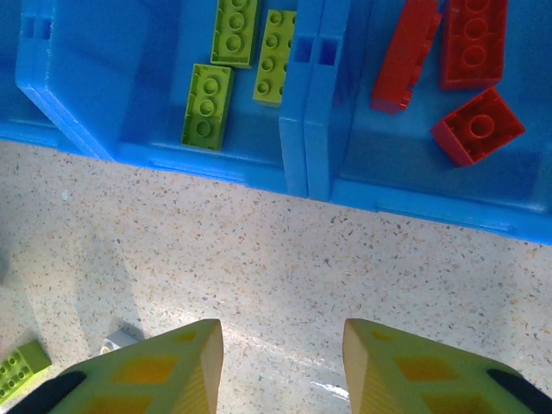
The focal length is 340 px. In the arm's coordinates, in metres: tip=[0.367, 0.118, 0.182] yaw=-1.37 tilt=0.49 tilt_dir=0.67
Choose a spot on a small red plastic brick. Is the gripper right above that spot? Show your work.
Small red plastic brick: pixel (484, 125)
Where the gripper would land: (333, 250)
Offset right in the image: about 0.090 m
Offset up in the image: about 0.079 m
Image right, in the arm's axes = (cos(yaw), sin(yaw)) = (cos(-1.37), sin(-1.37)) = (0.199, -0.980)
Image up, in the arm's axes = (-sin(yaw), cos(yaw)) = (0.980, 0.199)
Move = offset right * image right + offset up * image up = 0.090 * (0.199, -0.980) + 0.079 * (0.980, 0.199) = (0.095, -0.072) m
Goal = tip + move = (0.367, 0.118) + (0.095, -0.072) = (0.462, 0.046) m
Length of the move = sqrt(0.095^2 + (-0.072)^2) = 0.119 m
Lined up (within 0.02 m)? 0.119 >= 0.02, so no
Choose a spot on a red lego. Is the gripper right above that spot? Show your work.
Red lego: pixel (474, 32)
Where the gripper would land: (333, 250)
Offset right in the image: about 0.090 m
Offset up in the image: about 0.141 m
Image right, in the arm's axes = (cos(yaw), sin(yaw)) = (cos(-1.37), sin(-1.37)) = (0.199, -0.980)
Image up, in the arm's axes = (-sin(yaw), cos(yaw)) = (0.980, 0.199)
Move = offset right * image right + offset up * image up = 0.090 * (0.199, -0.980) + 0.141 * (0.980, 0.199) = (0.156, -0.060) m
Goal = tip + move = (0.367, 0.118) + (0.156, -0.060) = (0.523, 0.058) m
Length of the move = sqrt(0.156^2 + (-0.060)^2) = 0.167 m
Lined up (within 0.02 m)? 0.167 >= 0.02, so no
